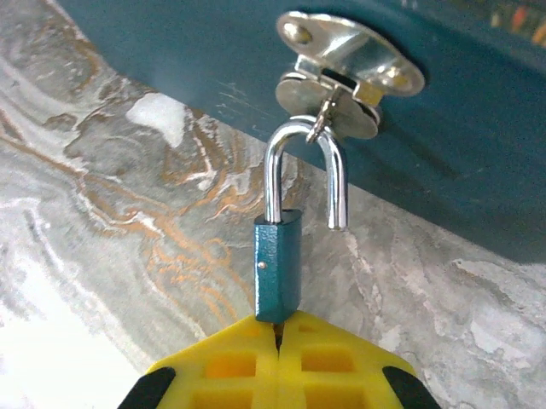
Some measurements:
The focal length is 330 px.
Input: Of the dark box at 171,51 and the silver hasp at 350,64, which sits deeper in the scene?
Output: dark box
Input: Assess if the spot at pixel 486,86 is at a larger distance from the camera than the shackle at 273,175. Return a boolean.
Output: false
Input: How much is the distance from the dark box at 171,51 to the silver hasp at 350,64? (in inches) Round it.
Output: 2
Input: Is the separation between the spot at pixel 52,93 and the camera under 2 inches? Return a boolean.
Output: false
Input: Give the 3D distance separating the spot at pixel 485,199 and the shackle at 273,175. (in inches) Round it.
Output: 2
